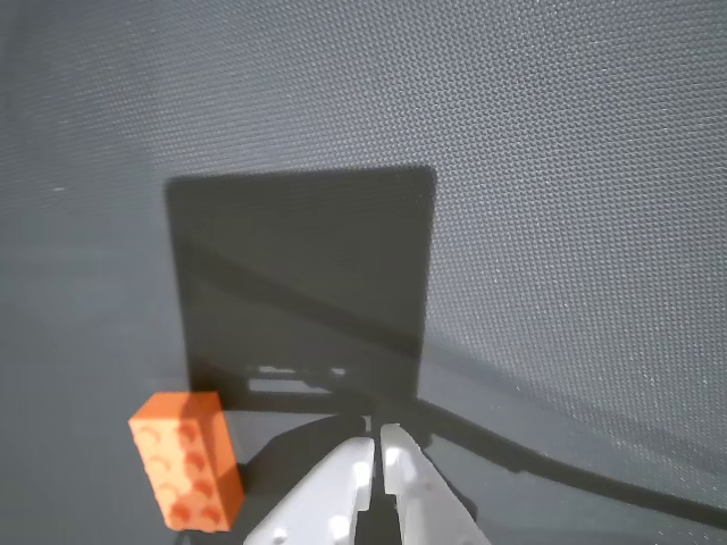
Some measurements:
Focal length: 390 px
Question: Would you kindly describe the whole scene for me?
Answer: The camera looks down at a grey, finely textured surface with a large, dark, squarish shadow across the middle. An orange toy brick with round studs is at the lower left, and the white tips of a gripper reach in from the bottom edge. Curved, darker shadow bands also run across the surface.

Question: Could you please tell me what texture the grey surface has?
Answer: Fine, dotted bumps

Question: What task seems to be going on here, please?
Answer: The gripper may be about to pick up the orange toy brick, or may have just put it down.

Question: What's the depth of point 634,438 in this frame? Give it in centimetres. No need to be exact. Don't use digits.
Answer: Eight centimetres.

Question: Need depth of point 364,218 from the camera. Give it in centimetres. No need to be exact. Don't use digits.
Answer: Eight centimetres.

